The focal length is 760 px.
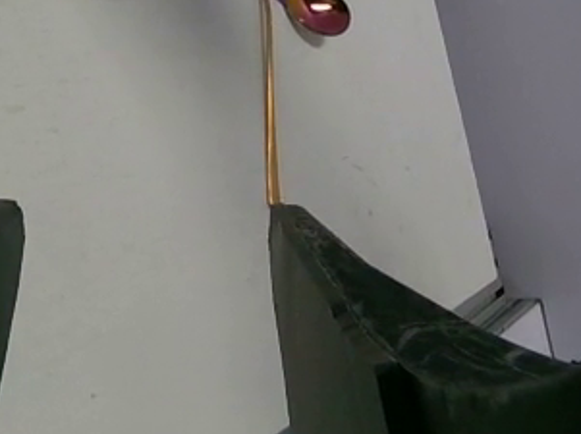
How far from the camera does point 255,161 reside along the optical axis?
0.488 metres

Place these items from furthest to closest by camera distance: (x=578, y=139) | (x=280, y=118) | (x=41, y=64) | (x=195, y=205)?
(x=578, y=139), (x=280, y=118), (x=195, y=205), (x=41, y=64)

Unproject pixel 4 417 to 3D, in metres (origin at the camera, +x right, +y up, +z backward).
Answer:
(-0.120, -0.085, -0.315)

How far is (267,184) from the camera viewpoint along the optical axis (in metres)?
0.495

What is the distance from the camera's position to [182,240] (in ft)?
1.384

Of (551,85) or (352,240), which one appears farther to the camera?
(551,85)

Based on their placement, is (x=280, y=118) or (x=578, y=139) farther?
(x=578, y=139)

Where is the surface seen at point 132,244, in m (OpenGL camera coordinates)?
(-0.082, -0.014, -0.389)

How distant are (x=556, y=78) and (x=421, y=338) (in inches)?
30.57

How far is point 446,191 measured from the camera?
2.402 feet

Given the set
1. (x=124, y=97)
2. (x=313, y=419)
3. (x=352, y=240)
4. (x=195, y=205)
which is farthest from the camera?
(x=352, y=240)

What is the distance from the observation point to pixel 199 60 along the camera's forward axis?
1.484 feet

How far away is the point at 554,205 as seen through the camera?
83.3 centimetres

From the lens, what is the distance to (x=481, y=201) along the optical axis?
86.8 cm

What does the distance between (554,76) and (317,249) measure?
75.0cm

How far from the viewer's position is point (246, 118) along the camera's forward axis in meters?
0.484

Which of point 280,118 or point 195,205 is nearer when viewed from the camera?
point 195,205

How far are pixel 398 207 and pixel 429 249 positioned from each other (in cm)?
6.0

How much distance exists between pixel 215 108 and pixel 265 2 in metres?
0.105

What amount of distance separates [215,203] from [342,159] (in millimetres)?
160

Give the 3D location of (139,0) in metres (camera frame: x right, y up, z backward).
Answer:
(-0.085, 0.122, -0.414)

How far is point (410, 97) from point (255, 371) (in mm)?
330

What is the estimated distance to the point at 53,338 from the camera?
1.119 ft
